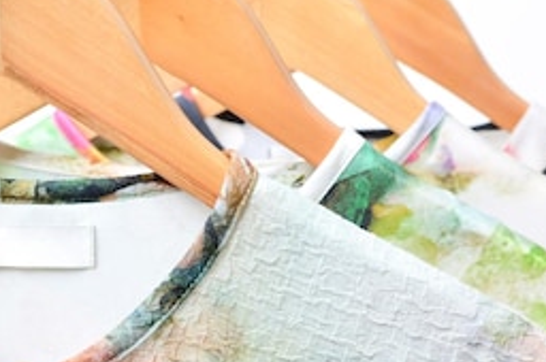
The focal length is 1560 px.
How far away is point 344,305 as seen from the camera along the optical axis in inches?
23.3

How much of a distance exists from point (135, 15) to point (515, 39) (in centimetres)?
80

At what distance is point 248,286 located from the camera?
592 mm

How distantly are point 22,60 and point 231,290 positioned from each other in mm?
122

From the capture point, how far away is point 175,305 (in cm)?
59

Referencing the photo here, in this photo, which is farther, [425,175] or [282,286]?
[425,175]

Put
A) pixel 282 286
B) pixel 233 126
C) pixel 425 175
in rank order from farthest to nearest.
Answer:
pixel 233 126 → pixel 425 175 → pixel 282 286

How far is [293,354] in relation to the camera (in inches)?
23.4

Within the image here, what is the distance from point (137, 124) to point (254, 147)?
0.40 meters

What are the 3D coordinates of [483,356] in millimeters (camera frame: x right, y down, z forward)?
(79, 66, 585)

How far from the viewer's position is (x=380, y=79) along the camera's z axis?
32.5 inches

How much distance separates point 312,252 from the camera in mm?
589

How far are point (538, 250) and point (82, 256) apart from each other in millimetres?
199

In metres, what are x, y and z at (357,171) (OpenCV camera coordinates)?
(0.04, 0.00, 0.67)

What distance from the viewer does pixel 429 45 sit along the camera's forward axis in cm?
92

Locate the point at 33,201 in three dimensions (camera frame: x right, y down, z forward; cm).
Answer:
(-10, 1, 66)

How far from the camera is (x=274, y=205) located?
588 mm

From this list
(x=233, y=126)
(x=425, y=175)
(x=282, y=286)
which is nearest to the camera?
(x=282, y=286)

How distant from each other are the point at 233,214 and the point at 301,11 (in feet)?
0.93

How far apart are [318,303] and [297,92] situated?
14cm

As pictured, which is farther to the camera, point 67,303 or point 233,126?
point 233,126

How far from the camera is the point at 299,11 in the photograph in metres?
0.85

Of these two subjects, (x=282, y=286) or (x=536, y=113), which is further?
(x=536, y=113)
